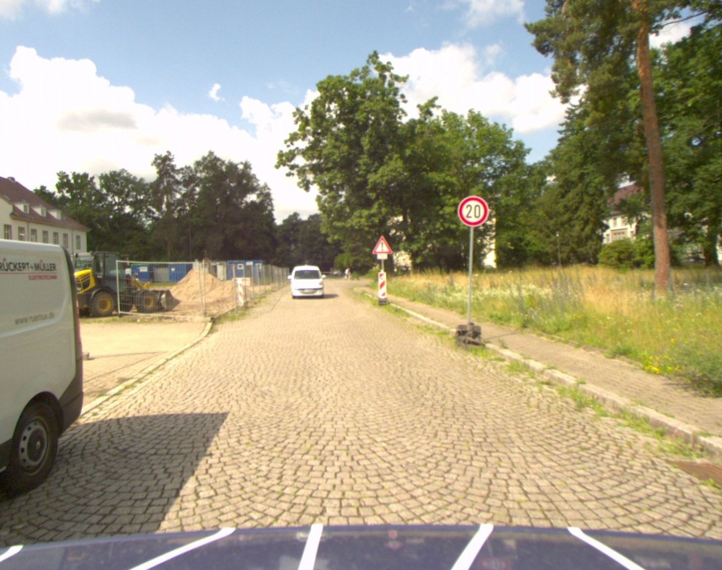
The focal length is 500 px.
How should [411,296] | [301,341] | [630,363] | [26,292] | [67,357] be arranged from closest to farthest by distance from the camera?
1. [26,292]
2. [67,357]
3. [630,363]
4. [301,341]
5. [411,296]

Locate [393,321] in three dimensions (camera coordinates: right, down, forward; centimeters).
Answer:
(104, 123, 1722)

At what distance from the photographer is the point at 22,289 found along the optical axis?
143 inches

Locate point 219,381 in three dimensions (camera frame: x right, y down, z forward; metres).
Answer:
(-2.23, 1.51, 7.70)

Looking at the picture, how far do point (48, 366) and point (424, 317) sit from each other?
544 inches

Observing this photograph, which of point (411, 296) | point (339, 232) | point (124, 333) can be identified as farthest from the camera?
point (339, 232)

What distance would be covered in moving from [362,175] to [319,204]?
3.94m

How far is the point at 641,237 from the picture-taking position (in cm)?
5103

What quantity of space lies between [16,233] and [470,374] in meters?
69.8

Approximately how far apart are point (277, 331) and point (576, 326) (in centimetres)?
756

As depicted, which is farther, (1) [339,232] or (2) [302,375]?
(1) [339,232]

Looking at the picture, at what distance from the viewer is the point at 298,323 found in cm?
1599

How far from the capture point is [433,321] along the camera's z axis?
1595 cm

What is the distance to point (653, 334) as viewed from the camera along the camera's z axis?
963 cm

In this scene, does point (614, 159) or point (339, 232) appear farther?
point (339, 232)

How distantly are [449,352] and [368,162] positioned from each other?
28.4 metres

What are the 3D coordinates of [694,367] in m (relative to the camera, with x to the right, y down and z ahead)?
(3.98, 0.99, 6.45)

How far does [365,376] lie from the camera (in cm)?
827

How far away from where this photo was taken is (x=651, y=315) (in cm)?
1172

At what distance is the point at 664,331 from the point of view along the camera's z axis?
412 inches

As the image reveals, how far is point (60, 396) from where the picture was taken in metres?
4.06

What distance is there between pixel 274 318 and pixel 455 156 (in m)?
35.1
